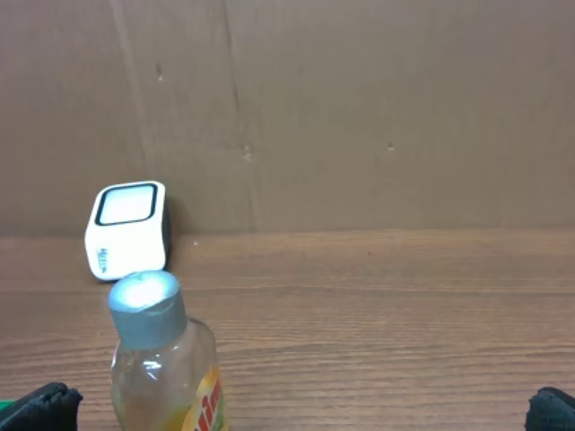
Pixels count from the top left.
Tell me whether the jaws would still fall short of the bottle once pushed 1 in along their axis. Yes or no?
Yes
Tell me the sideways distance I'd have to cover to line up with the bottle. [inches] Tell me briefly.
Approximately 2.6 in to the left.
